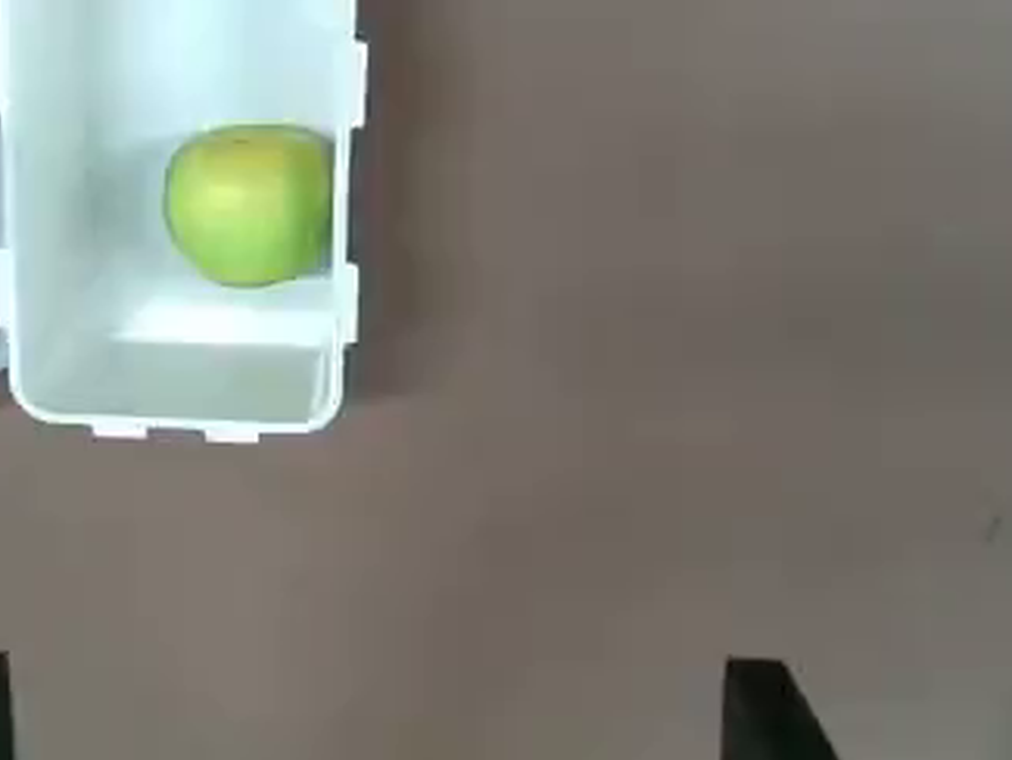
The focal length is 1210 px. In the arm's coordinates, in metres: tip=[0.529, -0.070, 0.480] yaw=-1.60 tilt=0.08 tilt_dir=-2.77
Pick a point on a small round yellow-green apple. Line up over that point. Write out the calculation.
Small round yellow-green apple: pixel (253, 204)
Going straight down, the gripper lands at: (406, 194)
Gap right in the picture ~ -0.064 m
Gap up in the picture ~ 0.010 m
Picture right, in the arm's axes = (cos(yaw), sin(yaw)) = (cos(-1.60), sin(-1.60)) = (-0.029, -1.000)
Picture up, in the arm's axes = (-sin(yaw), cos(yaw)) = (1.000, -0.029)
Move = gap right * picture right + gap up * picture up = -0.064 * (-0.029, -1.000) + 0.010 * (1.000, -0.029) = (0.012, 0.064) m
New position = tip + move = (0.529, -0.070) + (0.012, 0.064) = (0.541, -0.006) m
Length of the move = sqrt(0.012**2 + 0.064**2) = 0.065 m
Lined up before the move (within 0.02 m)? 0.065 >= 0.02, so no
